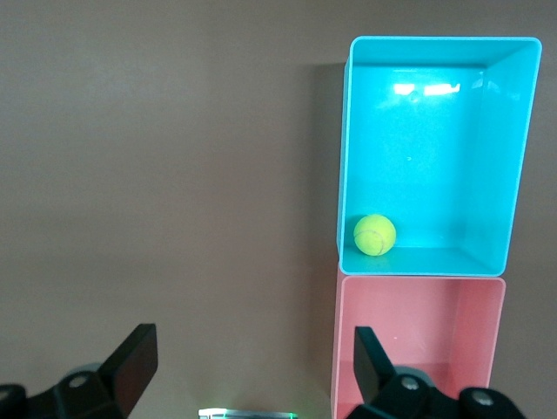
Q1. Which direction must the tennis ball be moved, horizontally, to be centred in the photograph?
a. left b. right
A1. a.

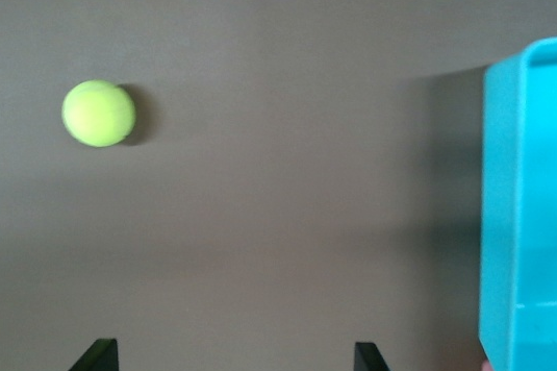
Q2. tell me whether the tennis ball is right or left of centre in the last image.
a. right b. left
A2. b.

